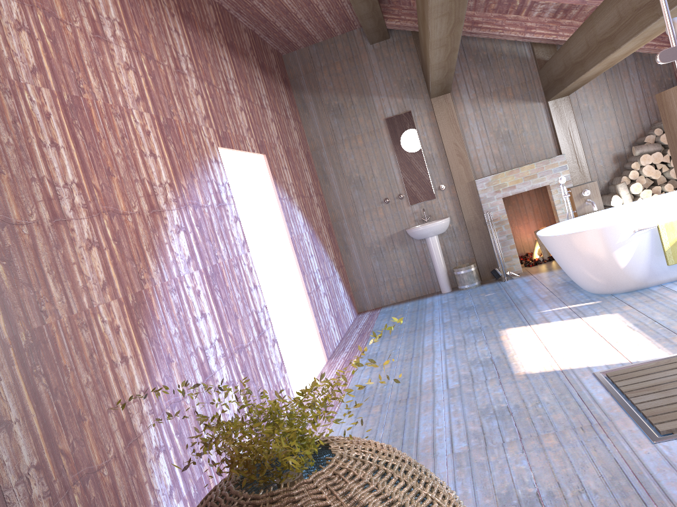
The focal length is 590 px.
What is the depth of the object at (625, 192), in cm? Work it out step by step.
Endpoints: (619, 183), (628, 203)
Real size ≈ 26.6 cm
Apparent size = √((628 − 619)² + (203 − 183)²) = 22 px
Distance = focal length × real size / apparent size = 590 × 26.6 / 22 = 713.4 cm
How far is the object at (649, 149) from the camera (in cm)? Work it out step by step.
Endpoints: (631, 151), (662, 147)
Real size ≈ 36.8 cm
Apparent size = √((662 − 631)² + (151 − 147)²) = 31 px
Distance = focal length × real size / apparent size = 590 × 36.8 / 31 = 700.4 cm
